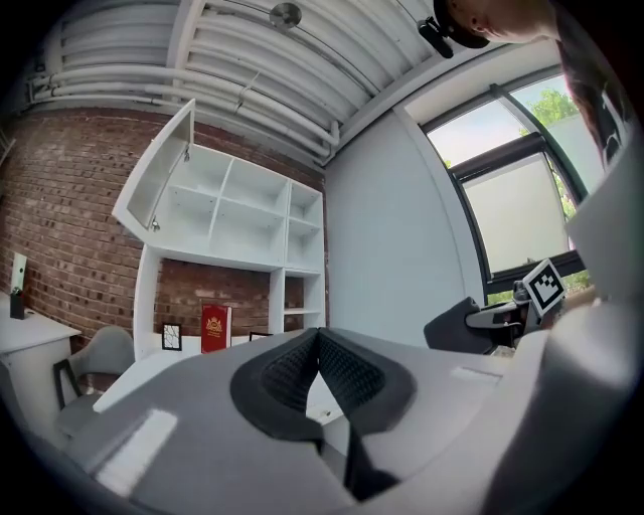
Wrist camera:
1. In three-dimensional space, how far apart are pixel (329,171) and pixel (252,248)?
(a) 6.7 feet
(b) 4.7 feet
b
2. How far is pixel (329,171) from where the picture was taken?
(a) 2.7 feet
(b) 5.9 feet
b
3. is pixel (252,248) further away than 2 feet from cam
(a) No
(b) Yes
b
4. Which is closer to where the photo was taken from, pixel (360,237) or pixel (414,285)?
(a) pixel (414,285)
(b) pixel (360,237)
a
5. Length of the straight line joining pixel (353,299) and pixel (414,285)?
(a) 1.6 feet
(b) 3.3 feet
(c) 6.8 feet
(d) 0.8 feet
a
6. Tell me the distance from the camera to pixel (353,299).
(a) 1.9 feet
(b) 3.9 feet
b
